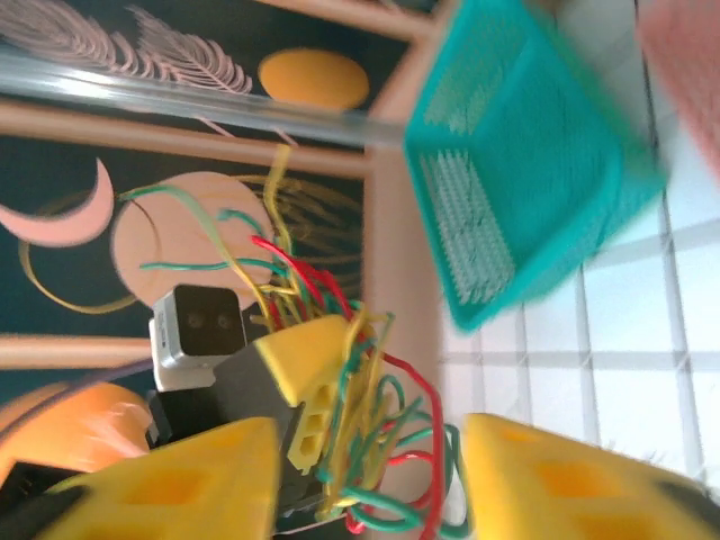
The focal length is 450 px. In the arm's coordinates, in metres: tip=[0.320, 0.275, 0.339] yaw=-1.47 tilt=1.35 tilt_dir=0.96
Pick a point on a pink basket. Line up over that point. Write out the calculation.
Pink basket: at (678, 30)
Going straight down, the gripper lands: right of the picture
Error right in the picture ≈ -0.102 m
Error up in the picture ≈ 0.254 m
Picture right, in the arm's axes = (cos(yaw), sin(yaw)) = (cos(-1.47), sin(-1.47)) = (0.101, -0.995)
Picture up, in the arm's axes = (-sin(yaw), cos(yaw)) = (0.995, 0.101)
Move = error right · picture right + error up · picture up = -0.102 · (0.101, -0.995) + 0.254 · (0.995, 0.101) = (0.242, 0.127) m
Goal = tip + move = (0.320, 0.275) + (0.242, 0.127) = (0.562, 0.402) m
Distance to move = √(0.242² + 0.127²) = 0.273 m
Already lined up (within 0.02 m)? 0.273 ≥ 0.02, so no
